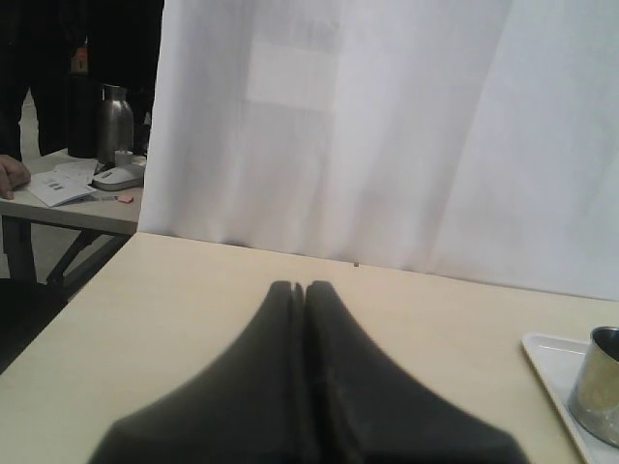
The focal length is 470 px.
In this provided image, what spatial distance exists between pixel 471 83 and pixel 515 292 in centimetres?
31.0

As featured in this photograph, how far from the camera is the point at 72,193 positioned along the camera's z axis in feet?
2.67

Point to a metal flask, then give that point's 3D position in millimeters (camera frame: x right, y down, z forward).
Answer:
(115, 123), at (-386, -175, 963)

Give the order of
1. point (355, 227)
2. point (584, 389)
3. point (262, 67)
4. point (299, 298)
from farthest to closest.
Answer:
point (355, 227)
point (262, 67)
point (584, 389)
point (299, 298)

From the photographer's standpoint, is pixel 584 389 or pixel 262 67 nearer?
pixel 584 389

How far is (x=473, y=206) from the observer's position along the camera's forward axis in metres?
0.68

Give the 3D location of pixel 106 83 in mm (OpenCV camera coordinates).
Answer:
(-397, -250, 949)

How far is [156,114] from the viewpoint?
642 millimetres

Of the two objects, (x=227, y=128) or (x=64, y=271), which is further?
(x=64, y=271)

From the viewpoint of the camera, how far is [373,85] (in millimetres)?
622

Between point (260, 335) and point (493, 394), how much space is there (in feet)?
1.53

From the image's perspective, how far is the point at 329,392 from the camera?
0.07 m

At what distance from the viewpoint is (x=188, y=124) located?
645 millimetres

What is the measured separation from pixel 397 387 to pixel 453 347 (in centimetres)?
51.7

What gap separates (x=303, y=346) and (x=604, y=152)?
2.241 feet

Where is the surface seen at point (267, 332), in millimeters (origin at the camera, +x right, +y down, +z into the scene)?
(-7, 23, 88)

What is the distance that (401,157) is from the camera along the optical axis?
2.148 ft

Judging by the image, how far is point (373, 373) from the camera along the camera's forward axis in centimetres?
7.4
